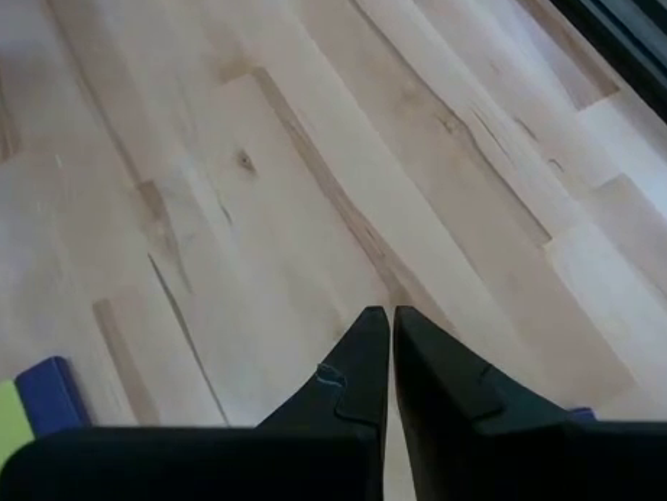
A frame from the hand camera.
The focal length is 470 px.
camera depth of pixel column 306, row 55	35.9 cm
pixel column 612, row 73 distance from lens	34.3 cm
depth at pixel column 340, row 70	35.3 cm
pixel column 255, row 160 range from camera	32.9 cm
